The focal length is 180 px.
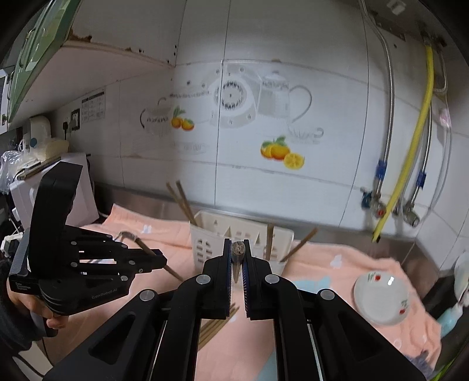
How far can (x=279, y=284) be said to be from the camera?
0.072 metres

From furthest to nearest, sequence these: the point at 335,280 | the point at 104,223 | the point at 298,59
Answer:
1. the point at 104,223
2. the point at 335,280
3. the point at 298,59

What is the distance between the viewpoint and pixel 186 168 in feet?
1.453

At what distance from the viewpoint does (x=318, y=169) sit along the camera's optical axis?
0.367 metres

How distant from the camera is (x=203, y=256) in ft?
1.153

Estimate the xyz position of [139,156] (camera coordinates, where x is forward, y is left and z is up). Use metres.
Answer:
(0.462, 0.272, 0.125)

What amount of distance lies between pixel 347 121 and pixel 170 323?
1.393 ft

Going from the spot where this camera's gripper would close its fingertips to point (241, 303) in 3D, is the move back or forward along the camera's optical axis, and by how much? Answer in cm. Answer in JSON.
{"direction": "forward", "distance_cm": 19.5}

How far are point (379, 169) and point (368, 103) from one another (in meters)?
0.148

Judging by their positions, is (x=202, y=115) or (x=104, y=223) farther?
(x=104, y=223)

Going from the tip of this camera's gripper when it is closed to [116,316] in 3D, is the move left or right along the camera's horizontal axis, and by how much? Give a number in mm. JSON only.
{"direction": "left", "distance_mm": 45}

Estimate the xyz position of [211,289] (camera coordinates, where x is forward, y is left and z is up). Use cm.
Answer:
(7.3, 1.0, -4.0)

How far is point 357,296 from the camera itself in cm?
30.1

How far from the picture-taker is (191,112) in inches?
14.95

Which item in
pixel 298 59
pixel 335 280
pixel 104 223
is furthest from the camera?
pixel 104 223

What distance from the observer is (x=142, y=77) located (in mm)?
360

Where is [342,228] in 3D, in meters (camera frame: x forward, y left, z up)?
(0.398, -0.278, -0.074)

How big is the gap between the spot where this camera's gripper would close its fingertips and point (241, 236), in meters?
0.244

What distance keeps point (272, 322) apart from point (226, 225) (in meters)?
0.222

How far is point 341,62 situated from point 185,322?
463 millimetres

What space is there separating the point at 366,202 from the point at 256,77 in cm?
38.1

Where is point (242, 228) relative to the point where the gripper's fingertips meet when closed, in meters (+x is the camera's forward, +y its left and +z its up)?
(0.235, -0.015, -0.022)

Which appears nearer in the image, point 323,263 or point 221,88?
point 221,88

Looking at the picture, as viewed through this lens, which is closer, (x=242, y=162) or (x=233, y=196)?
(x=242, y=162)

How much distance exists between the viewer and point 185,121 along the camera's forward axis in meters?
0.392

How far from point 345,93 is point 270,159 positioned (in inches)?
9.20

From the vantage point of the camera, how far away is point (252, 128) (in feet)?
1.201
